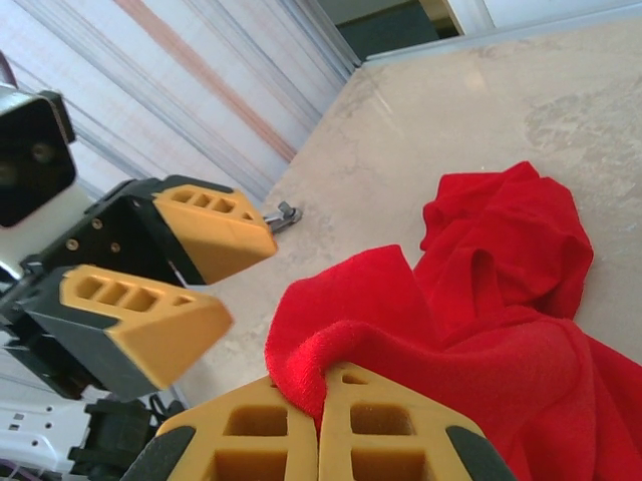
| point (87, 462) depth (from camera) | 16.6 inches |
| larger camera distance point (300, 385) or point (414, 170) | Point (414, 170) |
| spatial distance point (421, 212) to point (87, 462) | 18.7 inches |
